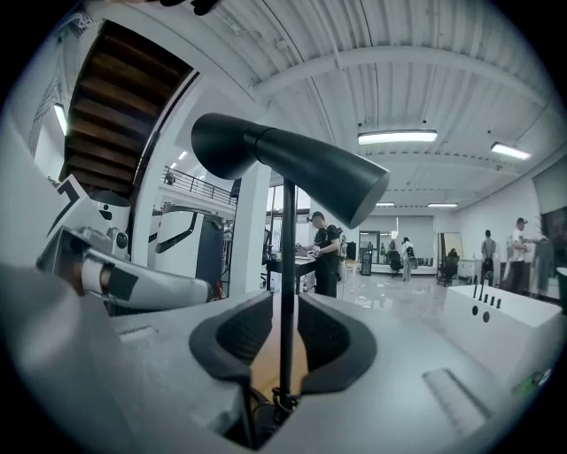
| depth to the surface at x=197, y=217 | 1.213 metres |
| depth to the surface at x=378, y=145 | 1.976 metres |
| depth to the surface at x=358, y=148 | 2.174 metres |
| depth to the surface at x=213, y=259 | 1.367 metres |
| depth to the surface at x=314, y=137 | 2.107 metres |
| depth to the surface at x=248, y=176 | 1.378 metres |
